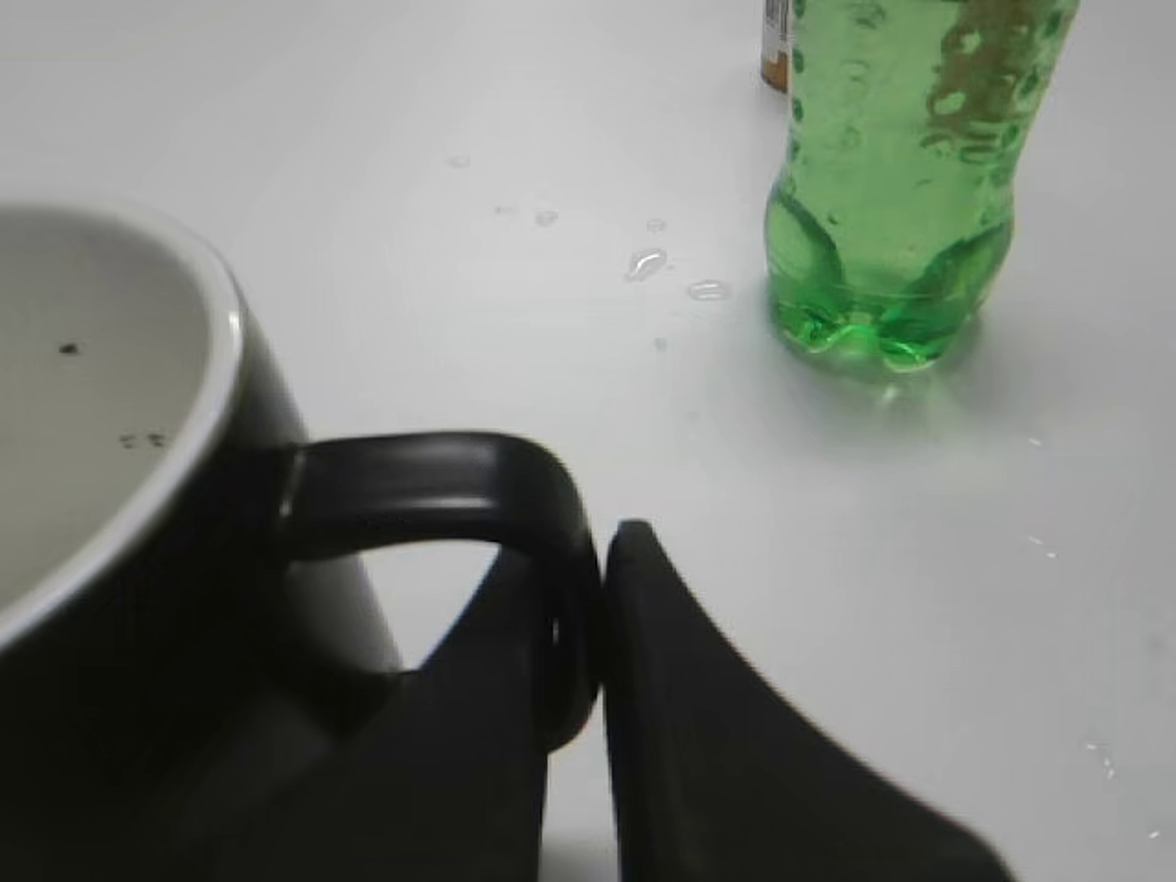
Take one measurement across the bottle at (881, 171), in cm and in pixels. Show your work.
True size: about 5.2 cm
Endpoints: (788, 159), (1011, 188)
Size in pixels = sqrt((1011 - 788)^2 + (188 - 159)^2) = 225 px
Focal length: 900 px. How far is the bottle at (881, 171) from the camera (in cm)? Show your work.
Depth = focal length * true size / size in pixels = 900 * 5.2 / 225 = 20.8 cm
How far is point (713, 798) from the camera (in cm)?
6.4
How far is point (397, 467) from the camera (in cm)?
8.7
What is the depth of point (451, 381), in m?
0.26
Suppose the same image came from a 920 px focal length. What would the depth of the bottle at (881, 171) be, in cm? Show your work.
Depth = focal length * true size / size in pixels = 920 * 5.2 / 225 = 21.3 cm
